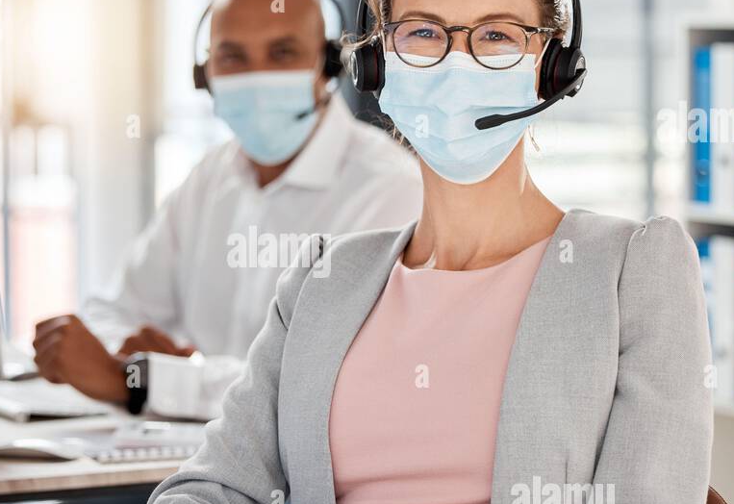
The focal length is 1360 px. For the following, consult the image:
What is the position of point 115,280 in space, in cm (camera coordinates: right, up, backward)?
(-53, -6, -287)

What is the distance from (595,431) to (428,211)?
0.33 m

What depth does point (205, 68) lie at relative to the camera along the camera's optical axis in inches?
102

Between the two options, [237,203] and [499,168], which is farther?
[237,203]

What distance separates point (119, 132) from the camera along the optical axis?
8269 mm

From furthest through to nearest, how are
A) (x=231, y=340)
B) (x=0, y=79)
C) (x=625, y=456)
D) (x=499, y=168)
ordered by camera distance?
1. (x=0, y=79)
2. (x=231, y=340)
3. (x=499, y=168)
4. (x=625, y=456)

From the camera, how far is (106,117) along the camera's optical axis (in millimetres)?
8212

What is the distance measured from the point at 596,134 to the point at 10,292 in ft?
11.7

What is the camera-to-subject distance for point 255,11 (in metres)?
2.51

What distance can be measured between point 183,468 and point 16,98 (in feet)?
22.7

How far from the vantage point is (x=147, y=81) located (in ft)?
27.7

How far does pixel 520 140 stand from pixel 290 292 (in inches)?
11.6

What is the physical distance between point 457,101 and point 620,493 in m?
0.44

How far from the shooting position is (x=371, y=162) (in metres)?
2.59

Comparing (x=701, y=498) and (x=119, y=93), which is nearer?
(x=701, y=498)

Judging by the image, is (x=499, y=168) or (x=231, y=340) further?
(x=231, y=340)

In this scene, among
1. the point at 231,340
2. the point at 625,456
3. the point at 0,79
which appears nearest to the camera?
the point at 625,456

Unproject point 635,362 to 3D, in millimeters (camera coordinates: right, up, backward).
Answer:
(244, -101, -1260)

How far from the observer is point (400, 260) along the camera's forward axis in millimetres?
1494

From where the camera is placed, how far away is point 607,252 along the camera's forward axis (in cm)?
132

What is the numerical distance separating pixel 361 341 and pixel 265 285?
1191mm

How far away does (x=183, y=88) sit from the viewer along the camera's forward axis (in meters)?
8.24

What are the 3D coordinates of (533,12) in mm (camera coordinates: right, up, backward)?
(172, 248, -1434)
